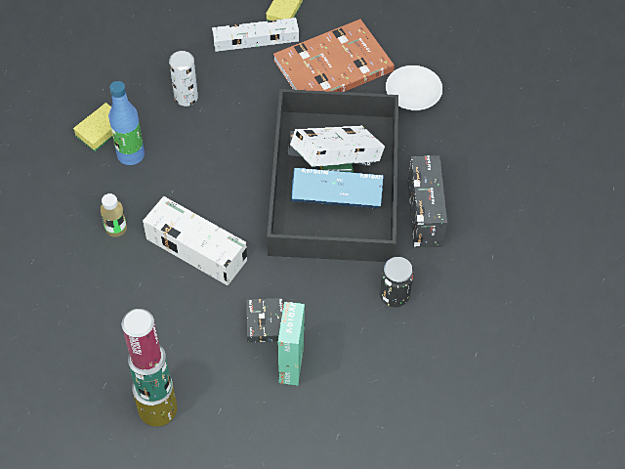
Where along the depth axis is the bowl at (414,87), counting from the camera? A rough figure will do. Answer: 2.6 meters
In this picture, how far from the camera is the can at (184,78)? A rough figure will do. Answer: 2.5 meters
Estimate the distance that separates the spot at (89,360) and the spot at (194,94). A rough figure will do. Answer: 0.7 meters
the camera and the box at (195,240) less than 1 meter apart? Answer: No
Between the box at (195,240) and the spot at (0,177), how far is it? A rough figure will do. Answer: 0.5 meters
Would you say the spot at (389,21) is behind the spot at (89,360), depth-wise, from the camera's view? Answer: Yes
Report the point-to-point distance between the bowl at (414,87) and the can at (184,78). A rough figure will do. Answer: 0.5 meters
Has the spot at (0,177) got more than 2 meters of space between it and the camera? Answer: Yes
